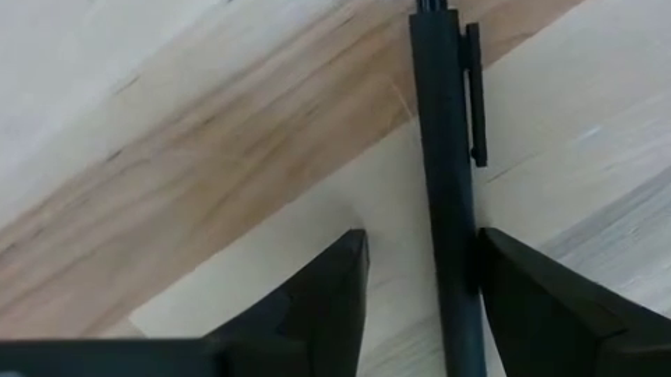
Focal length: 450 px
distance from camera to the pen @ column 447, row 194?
94 mm.
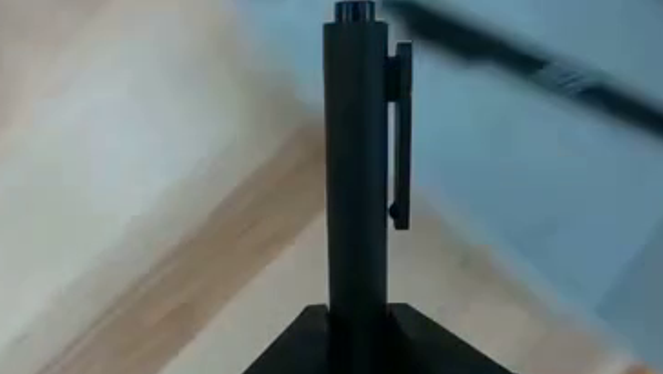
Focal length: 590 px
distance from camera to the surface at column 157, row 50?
201 mm.
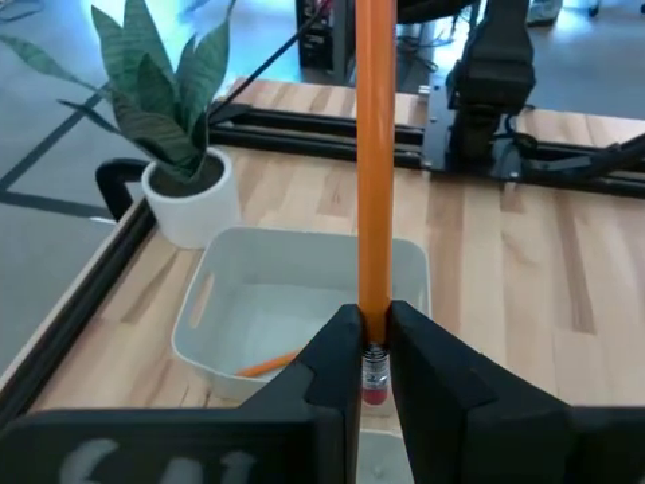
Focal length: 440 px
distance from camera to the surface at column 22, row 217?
1714 mm.
